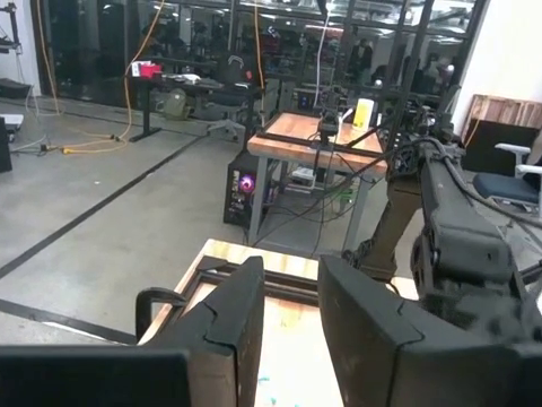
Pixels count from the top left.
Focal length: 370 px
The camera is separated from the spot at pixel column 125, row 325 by 179.7 centimetres.
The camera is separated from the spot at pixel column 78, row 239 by 243.4 centimetres.
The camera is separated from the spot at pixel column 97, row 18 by 460.3 centimetres.
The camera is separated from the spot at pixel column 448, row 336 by 6.2 centimetres.
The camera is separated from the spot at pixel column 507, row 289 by 31.1 centimetres.
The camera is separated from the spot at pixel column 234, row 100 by 467.4 centimetres.
